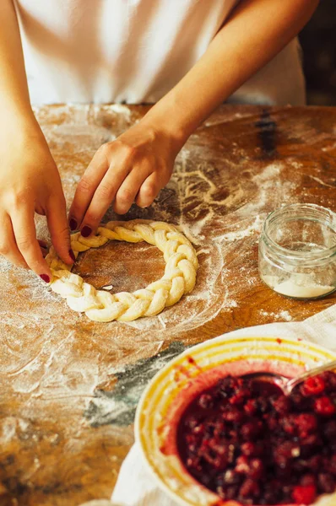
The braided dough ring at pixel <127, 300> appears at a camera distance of eighty-six centimetres.
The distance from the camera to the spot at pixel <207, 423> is seventy-two centimetres.
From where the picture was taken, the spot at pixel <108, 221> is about ninety-eight centimetres away.
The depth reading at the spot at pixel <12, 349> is eighty-four centimetres.
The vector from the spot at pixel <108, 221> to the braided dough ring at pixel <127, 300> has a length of fifteen centimetres.
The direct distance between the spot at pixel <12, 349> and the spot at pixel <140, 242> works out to twenty centimetres.
